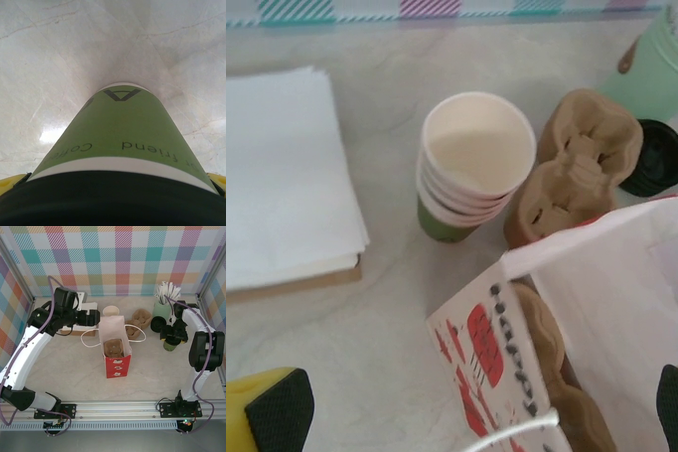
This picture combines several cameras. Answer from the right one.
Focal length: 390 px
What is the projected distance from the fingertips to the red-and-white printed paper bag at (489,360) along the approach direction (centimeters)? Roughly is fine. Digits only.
10
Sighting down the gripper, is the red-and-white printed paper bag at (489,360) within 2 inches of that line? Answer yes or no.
no
